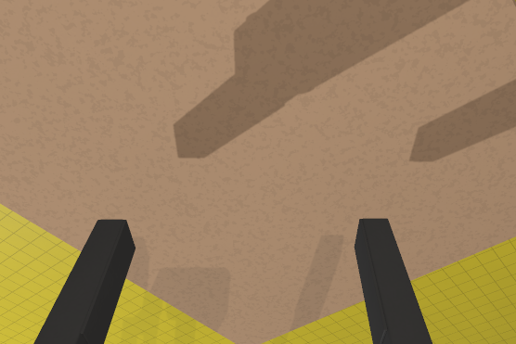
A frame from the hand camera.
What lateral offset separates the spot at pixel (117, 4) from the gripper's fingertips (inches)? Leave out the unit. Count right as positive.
-1.4
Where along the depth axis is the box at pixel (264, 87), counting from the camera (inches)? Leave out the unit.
5.3
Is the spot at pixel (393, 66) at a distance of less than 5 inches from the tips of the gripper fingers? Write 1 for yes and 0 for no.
1
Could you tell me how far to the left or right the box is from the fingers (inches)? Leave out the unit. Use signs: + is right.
0.3
